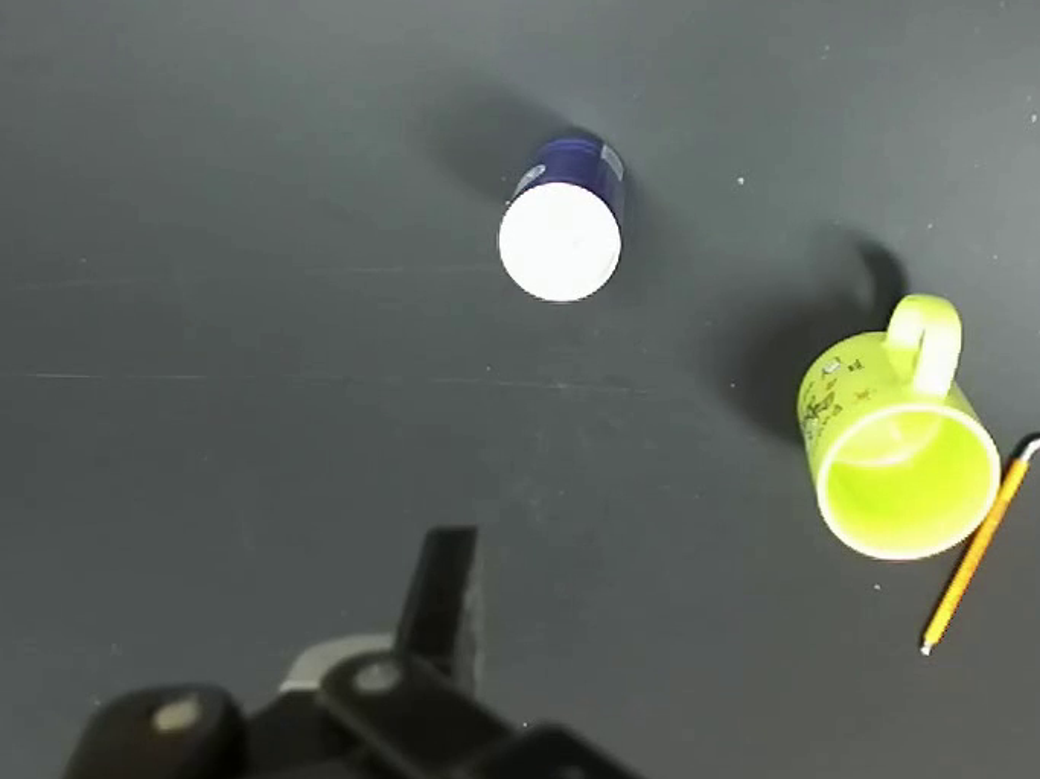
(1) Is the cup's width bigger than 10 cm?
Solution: No
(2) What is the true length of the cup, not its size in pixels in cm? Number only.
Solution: 12.3
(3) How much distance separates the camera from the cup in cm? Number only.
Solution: 58.9
